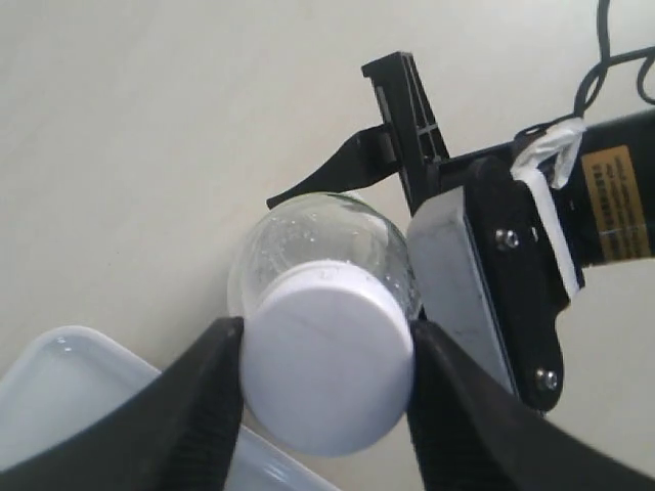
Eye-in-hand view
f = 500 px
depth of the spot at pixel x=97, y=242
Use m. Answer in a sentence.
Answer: Seen from the camera, the spot at pixel x=97, y=242 lies at a depth of 0.325m.
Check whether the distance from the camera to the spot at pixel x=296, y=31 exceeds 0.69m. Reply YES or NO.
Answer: NO.
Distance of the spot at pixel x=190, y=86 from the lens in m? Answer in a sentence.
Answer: Seen from the camera, the spot at pixel x=190, y=86 lies at a depth of 0.345m.
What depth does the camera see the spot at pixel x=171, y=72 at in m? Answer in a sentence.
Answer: Along the camera's viewing axis, the spot at pixel x=171, y=72 is 0.344m out.
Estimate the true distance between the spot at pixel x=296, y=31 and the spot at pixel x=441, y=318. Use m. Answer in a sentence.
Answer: Measured in 3D, the distance from the spot at pixel x=296, y=31 to the spot at pixel x=441, y=318 is 0.262m.
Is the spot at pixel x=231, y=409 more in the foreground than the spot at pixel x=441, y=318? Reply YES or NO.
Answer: YES.
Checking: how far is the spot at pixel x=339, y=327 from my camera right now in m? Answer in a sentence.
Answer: From the lens, the spot at pixel x=339, y=327 is about 0.107m away.
